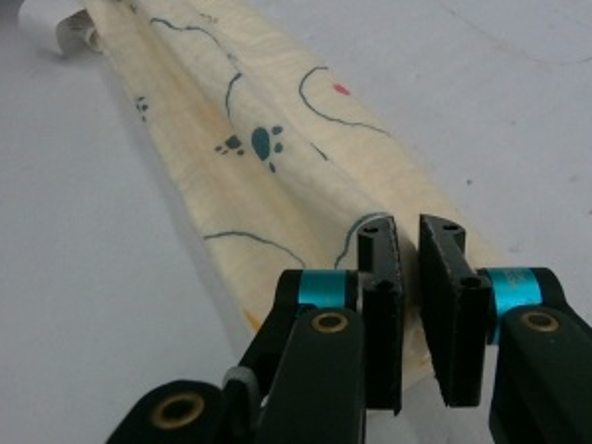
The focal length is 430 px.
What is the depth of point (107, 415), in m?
0.13
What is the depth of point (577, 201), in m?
0.15
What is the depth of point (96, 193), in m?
0.18
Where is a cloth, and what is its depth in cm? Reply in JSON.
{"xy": [290, 167], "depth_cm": 14.6}
